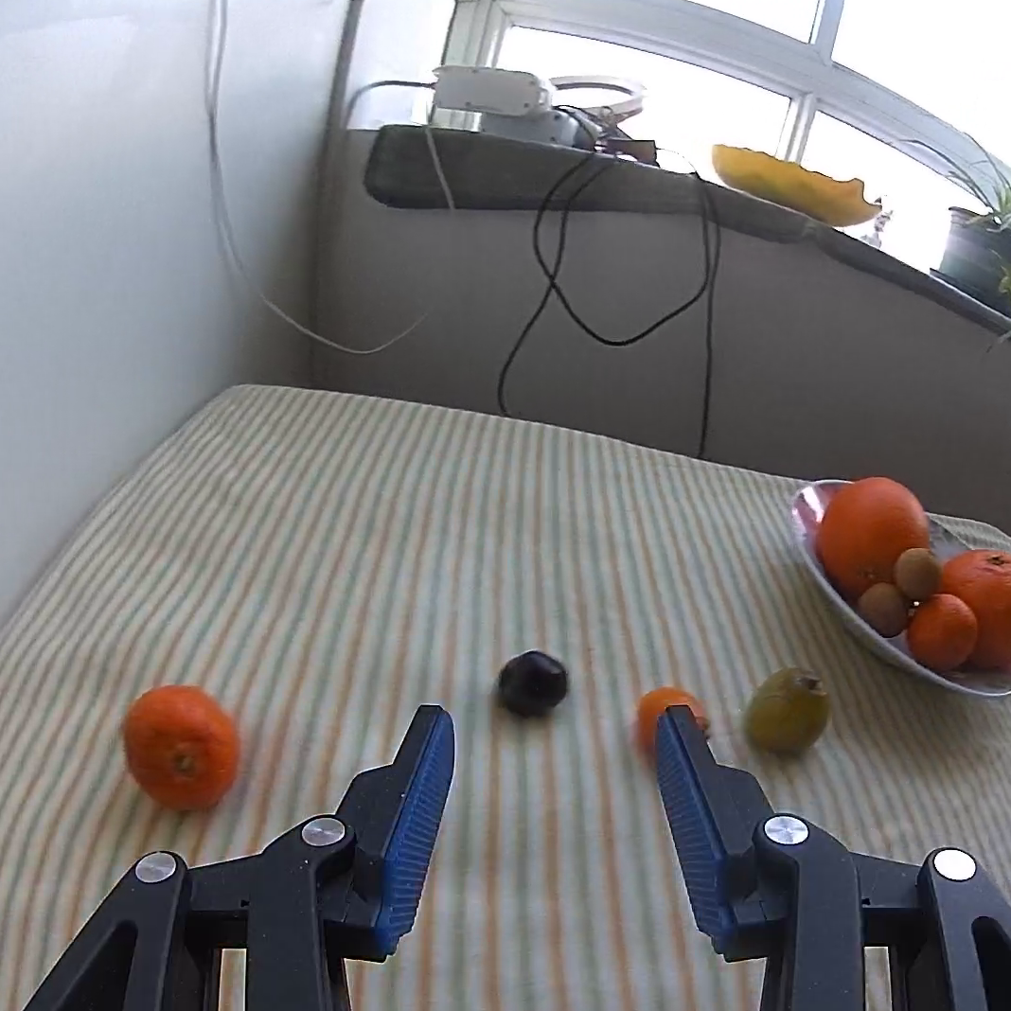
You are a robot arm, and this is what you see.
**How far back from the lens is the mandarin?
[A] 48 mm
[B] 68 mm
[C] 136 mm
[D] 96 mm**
[C] 136 mm

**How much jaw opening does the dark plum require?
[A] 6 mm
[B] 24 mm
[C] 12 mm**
[B] 24 mm

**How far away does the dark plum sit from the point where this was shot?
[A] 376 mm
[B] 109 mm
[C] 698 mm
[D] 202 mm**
[D] 202 mm

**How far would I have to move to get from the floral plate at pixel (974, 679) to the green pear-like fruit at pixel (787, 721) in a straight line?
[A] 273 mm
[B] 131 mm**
[B] 131 mm

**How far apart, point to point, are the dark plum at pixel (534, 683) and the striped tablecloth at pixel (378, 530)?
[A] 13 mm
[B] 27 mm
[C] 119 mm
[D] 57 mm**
[C] 119 mm

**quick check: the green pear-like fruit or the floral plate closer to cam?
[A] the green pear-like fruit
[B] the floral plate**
[A] the green pear-like fruit

